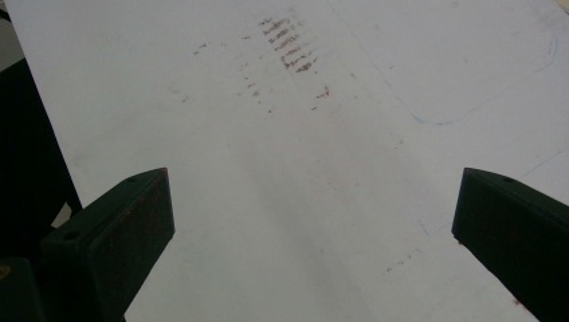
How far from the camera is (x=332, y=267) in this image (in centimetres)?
24.2

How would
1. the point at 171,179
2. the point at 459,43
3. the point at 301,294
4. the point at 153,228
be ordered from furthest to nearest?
the point at 459,43 → the point at 171,179 → the point at 301,294 → the point at 153,228

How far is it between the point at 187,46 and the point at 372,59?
186mm

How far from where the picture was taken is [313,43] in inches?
11.56

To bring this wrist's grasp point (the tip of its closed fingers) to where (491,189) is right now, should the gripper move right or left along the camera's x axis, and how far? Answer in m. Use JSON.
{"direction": "right", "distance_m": 0.047}

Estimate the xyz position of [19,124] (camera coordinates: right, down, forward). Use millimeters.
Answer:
(-288, -40, 316)

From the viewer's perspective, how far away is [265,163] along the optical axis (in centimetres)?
26.4

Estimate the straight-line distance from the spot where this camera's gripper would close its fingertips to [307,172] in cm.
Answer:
15.0

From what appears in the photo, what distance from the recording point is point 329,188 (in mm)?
258

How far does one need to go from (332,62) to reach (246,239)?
0.19m

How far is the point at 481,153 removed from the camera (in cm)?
26.5

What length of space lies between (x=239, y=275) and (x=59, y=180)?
218 mm

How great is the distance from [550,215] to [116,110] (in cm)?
31.3

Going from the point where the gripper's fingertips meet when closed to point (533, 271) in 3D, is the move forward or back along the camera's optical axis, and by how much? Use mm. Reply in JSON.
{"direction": "back", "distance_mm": 44}

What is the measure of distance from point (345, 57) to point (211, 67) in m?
0.13

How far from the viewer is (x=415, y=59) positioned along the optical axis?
11.37 inches

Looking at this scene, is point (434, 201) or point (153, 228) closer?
point (153, 228)

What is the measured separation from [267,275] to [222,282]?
0.04 meters

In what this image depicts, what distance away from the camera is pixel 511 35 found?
294 millimetres

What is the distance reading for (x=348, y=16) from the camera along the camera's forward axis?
0.30 m

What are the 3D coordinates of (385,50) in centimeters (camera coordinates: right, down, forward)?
(10.2, -11.1, 29.1)

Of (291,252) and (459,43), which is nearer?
(291,252)

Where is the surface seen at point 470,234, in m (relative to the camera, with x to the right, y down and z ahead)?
(0.057, 0.022, 0.088)

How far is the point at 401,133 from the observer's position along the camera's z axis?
0.27 meters

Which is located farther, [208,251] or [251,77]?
[251,77]

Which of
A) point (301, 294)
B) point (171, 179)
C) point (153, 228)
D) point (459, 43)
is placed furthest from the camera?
point (459, 43)

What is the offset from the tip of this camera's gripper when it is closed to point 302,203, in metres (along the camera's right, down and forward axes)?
(0.007, 0.031, 0.143)
